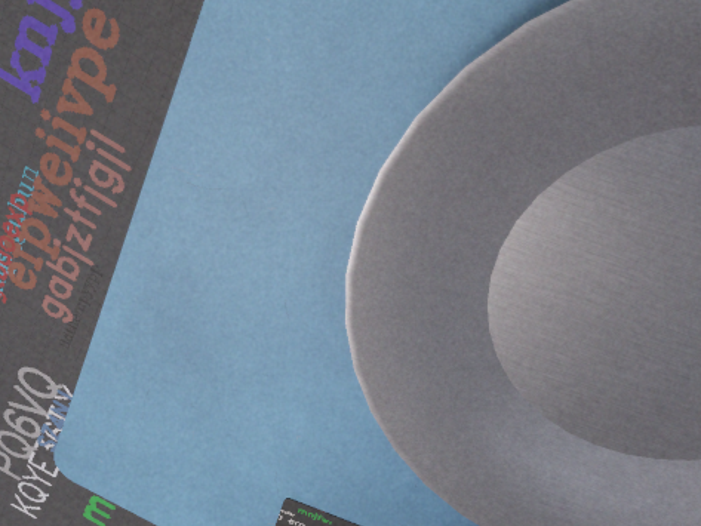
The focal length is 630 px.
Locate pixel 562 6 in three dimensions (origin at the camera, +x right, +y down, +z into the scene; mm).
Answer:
(59, -72, 174)

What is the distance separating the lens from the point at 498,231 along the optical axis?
23.0 cm

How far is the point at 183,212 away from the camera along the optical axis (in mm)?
262

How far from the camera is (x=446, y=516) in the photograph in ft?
1.020

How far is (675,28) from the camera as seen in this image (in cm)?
17.6

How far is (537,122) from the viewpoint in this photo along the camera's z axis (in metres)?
0.202

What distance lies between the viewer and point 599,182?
21.4cm

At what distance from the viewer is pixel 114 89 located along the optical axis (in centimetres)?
24.4

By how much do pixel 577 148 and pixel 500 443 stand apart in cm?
13.0

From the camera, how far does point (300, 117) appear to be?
232 mm

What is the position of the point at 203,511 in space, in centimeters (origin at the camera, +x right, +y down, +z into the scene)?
(-8.0, 13.6, 35.0)

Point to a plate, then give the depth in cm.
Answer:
(624,279), 22.9 cm

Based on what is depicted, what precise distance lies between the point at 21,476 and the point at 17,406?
55 millimetres
